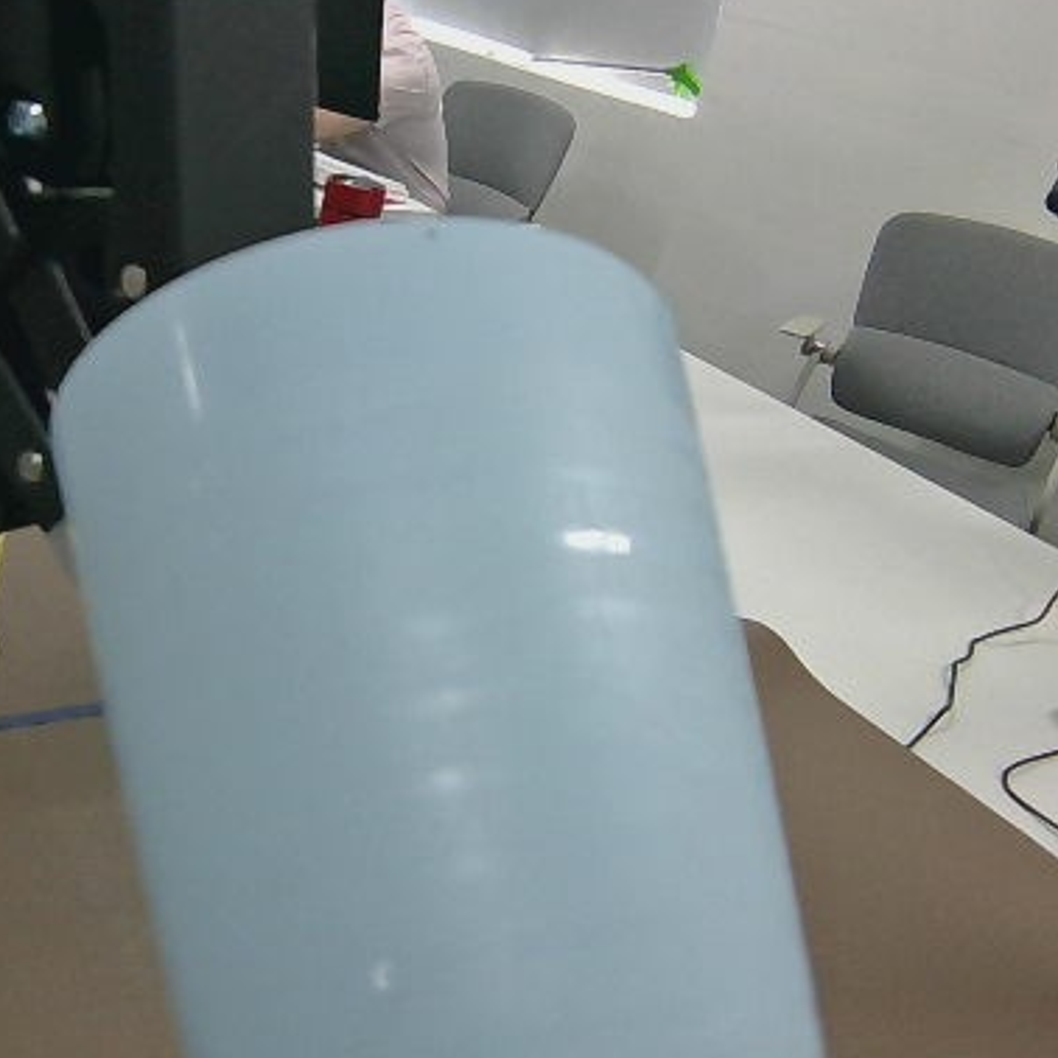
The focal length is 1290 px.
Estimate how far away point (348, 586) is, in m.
0.128
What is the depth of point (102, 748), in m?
0.618
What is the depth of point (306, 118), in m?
0.186
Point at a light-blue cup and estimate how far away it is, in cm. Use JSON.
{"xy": [446, 773], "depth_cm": 12.3}
